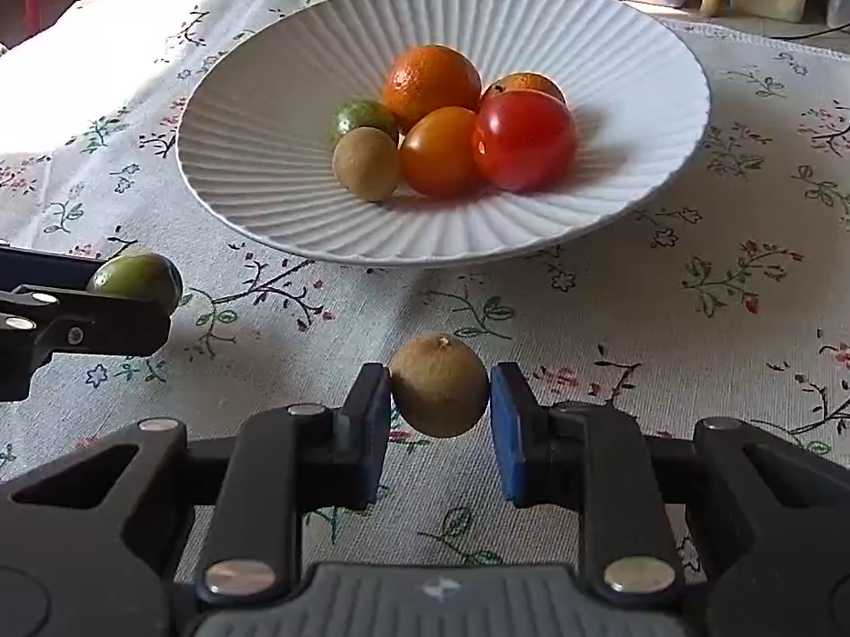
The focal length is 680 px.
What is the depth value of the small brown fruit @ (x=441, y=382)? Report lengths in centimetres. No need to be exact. ~13 centimetres
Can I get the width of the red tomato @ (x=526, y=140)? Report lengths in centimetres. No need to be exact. ~4 centimetres
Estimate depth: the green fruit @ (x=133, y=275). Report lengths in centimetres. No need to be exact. ~20 centimetres
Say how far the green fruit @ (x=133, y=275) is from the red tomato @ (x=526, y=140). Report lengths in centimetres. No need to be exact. ~14 centimetres
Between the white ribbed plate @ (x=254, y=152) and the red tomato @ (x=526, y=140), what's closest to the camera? the red tomato
